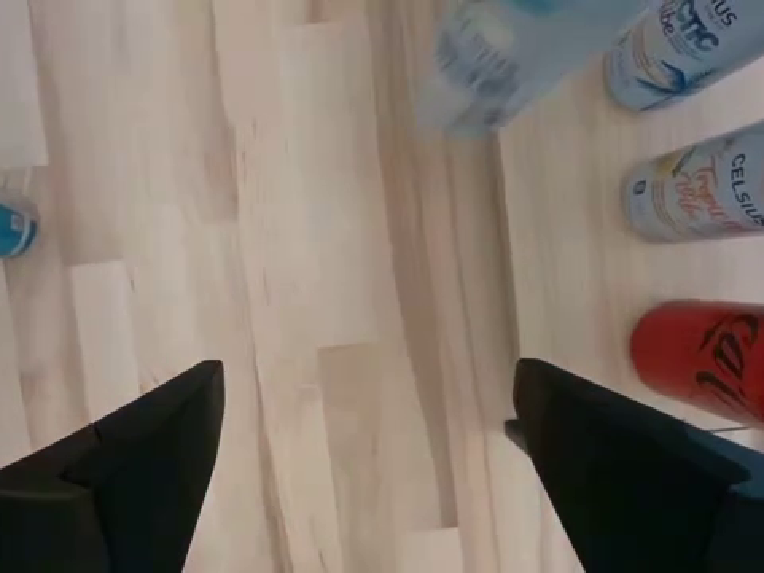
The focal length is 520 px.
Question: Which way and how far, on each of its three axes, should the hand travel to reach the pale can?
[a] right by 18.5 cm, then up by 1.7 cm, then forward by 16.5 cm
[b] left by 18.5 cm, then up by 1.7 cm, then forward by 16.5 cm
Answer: a

